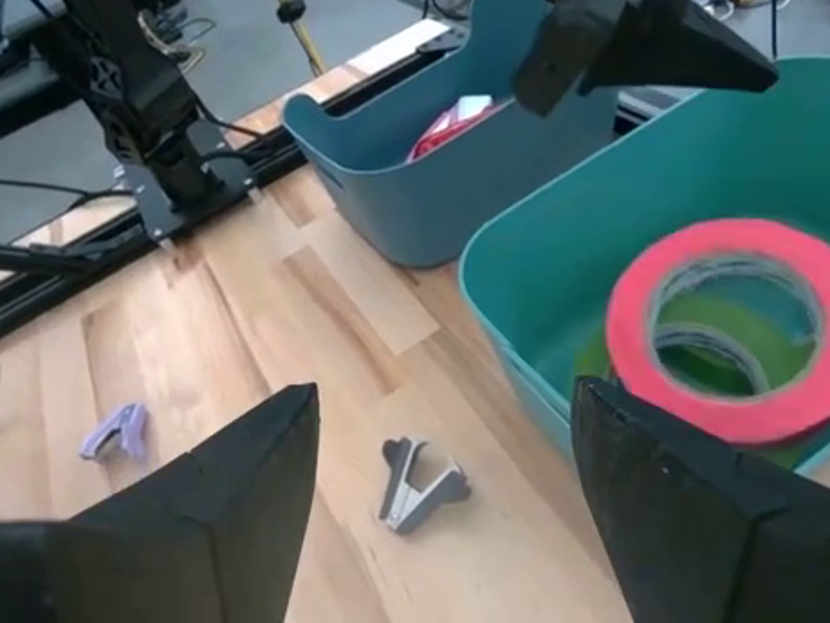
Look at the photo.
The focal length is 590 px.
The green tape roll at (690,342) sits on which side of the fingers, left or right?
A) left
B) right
B
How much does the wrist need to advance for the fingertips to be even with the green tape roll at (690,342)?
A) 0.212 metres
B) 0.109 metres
A
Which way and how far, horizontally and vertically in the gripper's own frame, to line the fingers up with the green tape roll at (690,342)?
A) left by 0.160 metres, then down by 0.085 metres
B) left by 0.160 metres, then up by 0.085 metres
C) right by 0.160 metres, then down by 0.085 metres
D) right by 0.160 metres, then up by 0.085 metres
C
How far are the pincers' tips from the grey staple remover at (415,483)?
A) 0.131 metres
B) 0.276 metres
B
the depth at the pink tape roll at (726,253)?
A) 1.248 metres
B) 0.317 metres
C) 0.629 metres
B
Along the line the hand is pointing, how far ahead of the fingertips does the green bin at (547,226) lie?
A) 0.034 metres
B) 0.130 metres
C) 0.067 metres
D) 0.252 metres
D
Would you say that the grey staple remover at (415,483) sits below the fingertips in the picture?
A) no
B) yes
B
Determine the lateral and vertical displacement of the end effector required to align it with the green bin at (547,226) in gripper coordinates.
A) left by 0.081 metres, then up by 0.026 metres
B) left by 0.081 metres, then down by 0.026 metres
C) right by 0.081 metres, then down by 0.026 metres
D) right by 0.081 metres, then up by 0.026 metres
C
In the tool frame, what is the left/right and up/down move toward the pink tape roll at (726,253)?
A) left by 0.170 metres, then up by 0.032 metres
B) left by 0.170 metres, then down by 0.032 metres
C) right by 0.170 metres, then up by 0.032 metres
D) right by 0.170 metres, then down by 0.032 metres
D
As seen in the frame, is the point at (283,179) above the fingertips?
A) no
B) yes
B
